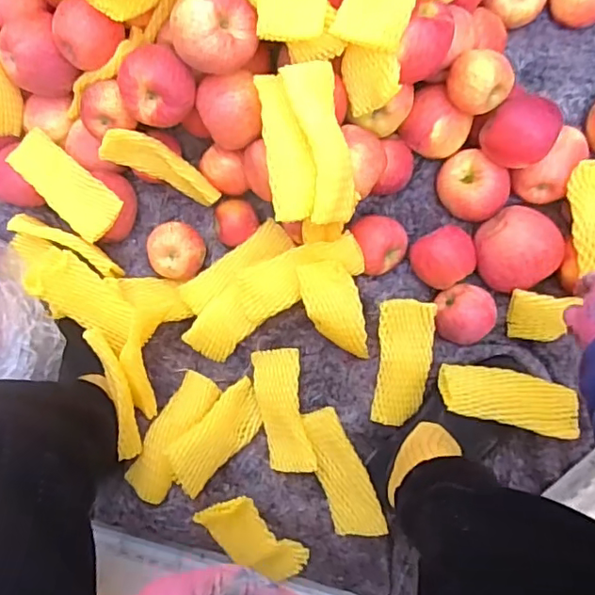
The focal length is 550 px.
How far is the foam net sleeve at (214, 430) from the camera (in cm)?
65.4
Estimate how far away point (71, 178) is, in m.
0.65
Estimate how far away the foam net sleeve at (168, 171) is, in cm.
64.8
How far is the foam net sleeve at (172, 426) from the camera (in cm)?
64.9
